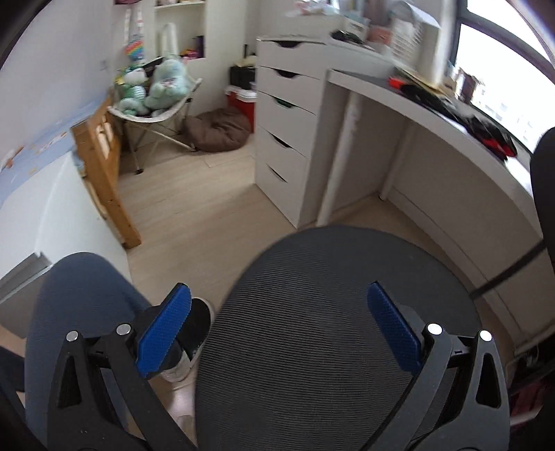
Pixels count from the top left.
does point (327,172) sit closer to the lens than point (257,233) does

yep

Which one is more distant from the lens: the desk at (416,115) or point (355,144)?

point (355,144)

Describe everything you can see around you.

My open gripper with blue pads is in front of a large, dark grey surface with a rounded edge. Beyond it are a light floor, a white drawer unit and a white desk under a bright window. On the left are a white piece of furniture, a wooden frame and a pale green plush toy on a folding seat or stand.

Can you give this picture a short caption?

Open gripper in a lived-in room

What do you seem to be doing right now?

No clear task; the gripper is empty

